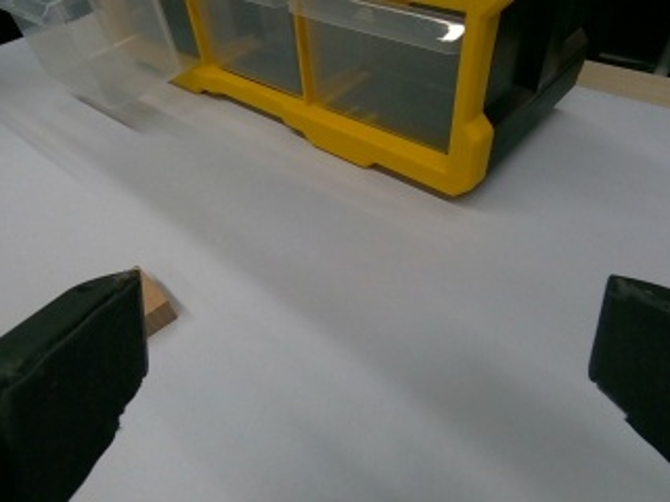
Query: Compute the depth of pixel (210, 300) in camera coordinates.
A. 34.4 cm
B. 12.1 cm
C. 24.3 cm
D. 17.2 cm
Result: C. 24.3 cm
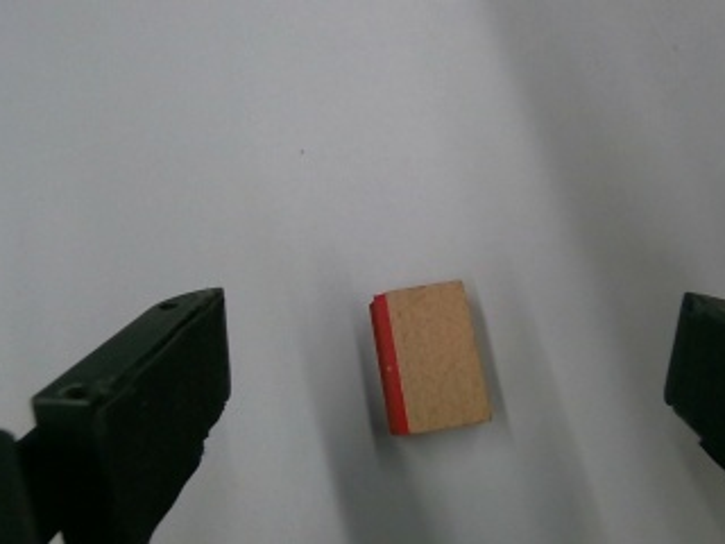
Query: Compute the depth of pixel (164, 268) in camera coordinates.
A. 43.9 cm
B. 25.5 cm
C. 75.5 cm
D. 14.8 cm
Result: D. 14.8 cm
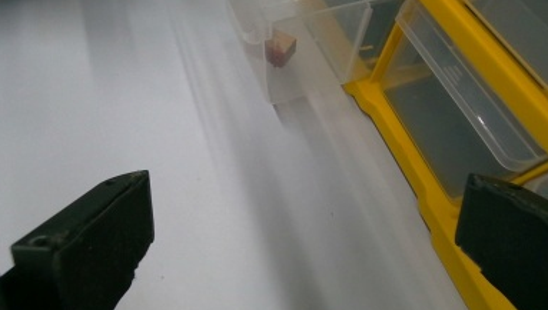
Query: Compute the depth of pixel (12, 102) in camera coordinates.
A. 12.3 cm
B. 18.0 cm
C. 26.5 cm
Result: C. 26.5 cm
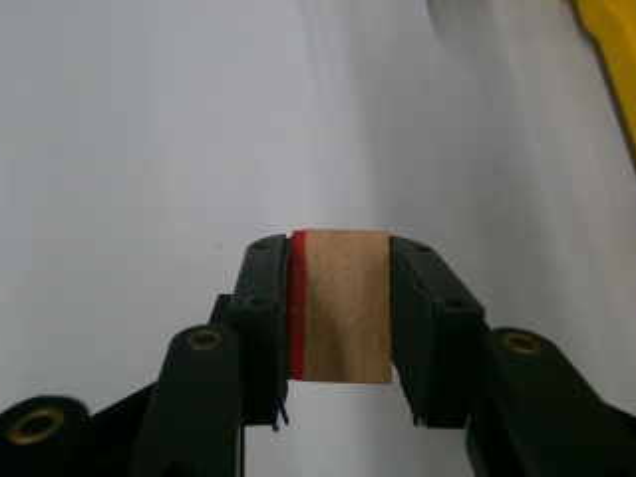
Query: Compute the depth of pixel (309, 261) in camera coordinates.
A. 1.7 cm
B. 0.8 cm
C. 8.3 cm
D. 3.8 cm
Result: C. 8.3 cm
